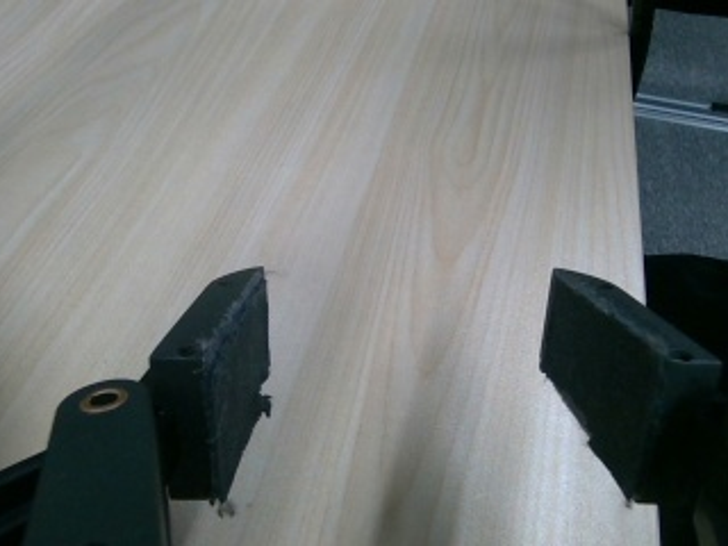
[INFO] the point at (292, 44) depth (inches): 10.1
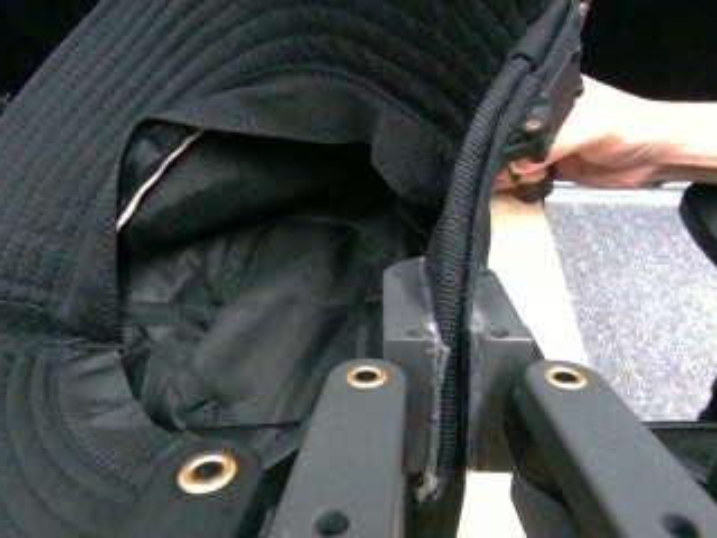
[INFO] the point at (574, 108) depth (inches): 10.6
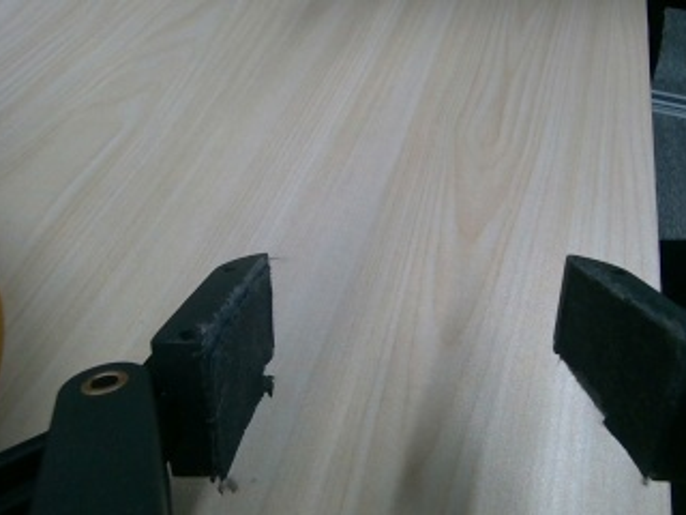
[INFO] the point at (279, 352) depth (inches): 6.0
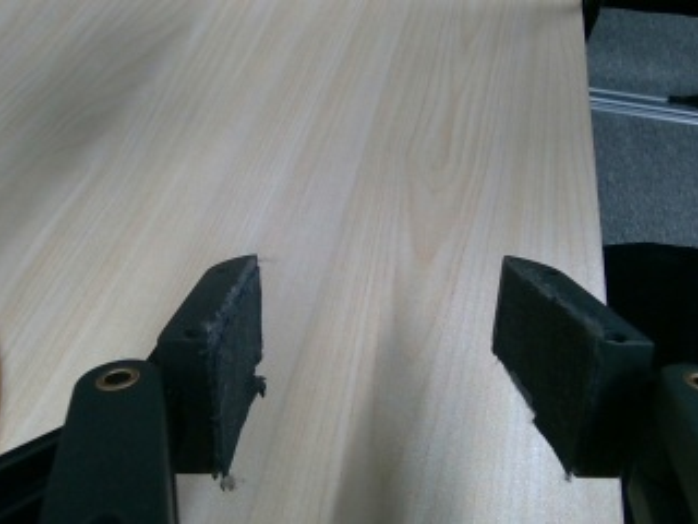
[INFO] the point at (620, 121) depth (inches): 48.7
